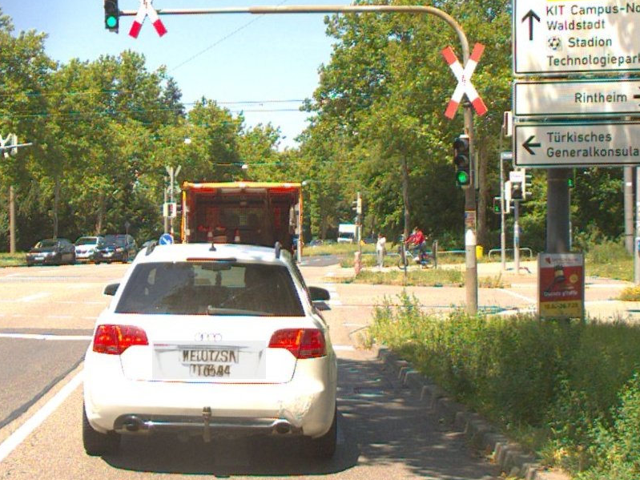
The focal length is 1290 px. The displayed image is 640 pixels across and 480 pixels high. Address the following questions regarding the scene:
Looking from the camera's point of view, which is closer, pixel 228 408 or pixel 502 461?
pixel 228 408

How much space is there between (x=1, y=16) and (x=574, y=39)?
62572mm

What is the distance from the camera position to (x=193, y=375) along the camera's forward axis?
797 cm

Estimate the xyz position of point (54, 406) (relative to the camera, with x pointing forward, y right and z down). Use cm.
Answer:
(1119, -232, 139)

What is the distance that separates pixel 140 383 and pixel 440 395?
4.39 m

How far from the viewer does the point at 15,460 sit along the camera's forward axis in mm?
8499

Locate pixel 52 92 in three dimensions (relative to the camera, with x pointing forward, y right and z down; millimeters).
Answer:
(76309, -15998, -8405)

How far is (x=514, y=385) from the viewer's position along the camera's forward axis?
31.5 feet

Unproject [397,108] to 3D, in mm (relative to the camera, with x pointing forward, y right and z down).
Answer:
(60698, 3575, -5844)

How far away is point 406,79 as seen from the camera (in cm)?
6746

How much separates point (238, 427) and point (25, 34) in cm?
6940

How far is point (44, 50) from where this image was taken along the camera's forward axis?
253ft

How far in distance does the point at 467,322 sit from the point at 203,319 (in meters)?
11.3

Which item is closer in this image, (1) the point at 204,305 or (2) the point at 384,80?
(1) the point at 204,305

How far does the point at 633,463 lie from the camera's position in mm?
7255

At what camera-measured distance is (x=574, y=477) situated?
7.82 meters

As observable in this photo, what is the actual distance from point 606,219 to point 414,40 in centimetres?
1329

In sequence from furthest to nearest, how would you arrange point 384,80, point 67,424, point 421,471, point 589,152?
point 384,80 > point 589,152 > point 67,424 > point 421,471

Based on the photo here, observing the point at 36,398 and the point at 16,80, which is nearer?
the point at 36,398

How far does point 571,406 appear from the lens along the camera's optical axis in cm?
927

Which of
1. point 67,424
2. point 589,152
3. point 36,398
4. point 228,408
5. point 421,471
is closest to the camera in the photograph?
point 228,408

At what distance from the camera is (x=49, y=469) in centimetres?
819

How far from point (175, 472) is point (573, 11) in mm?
11855
